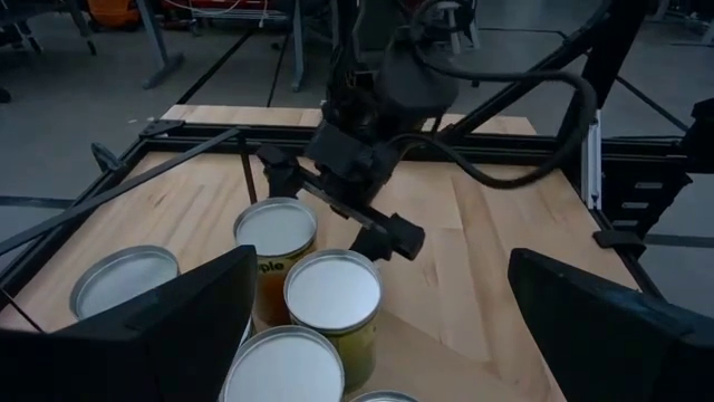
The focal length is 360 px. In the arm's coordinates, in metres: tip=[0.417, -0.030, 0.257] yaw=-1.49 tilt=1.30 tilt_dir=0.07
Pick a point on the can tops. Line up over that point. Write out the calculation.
Can tops: pixel (333, 293)
Spot straight below the gripper: below the picture
Gap right in the picture ≈ -0.025 m
Gap up in the picture ≈ 0.082 m
Picture right, in the arm's axes = (cos(yaw), sin(yaw)) = (cos(-1.49), sin(-1.49)) = (0.081, -0.997)
Picture up, in the arm's axes = (-sin(yaw), cos(yaw)) = (0.997, 0.081)
Move = gap right · picture right + gap up · picture up = -0.025 · (0.081, -0.997) + 0.082 · (0.997, 0.081) = (0.080, 0.032) m
New position = tip + move = (0.417, -0.030) + (0.080, 0.032) = (0.497, 0.002) m
Distance to move = √(0.080² + 0.032²) = 0.086 m
Lined up already (within 0.02 m)? 0.086 ≥ 0.02, so no
